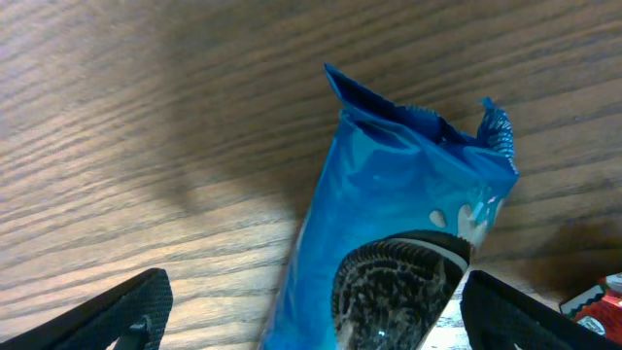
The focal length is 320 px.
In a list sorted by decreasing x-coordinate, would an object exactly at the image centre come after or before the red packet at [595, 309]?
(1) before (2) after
2
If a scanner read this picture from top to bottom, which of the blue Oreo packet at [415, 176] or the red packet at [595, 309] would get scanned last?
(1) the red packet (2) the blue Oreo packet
1
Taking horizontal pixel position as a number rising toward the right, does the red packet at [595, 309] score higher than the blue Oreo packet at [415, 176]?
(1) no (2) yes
2
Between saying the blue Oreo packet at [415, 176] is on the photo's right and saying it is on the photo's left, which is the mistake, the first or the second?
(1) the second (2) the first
1
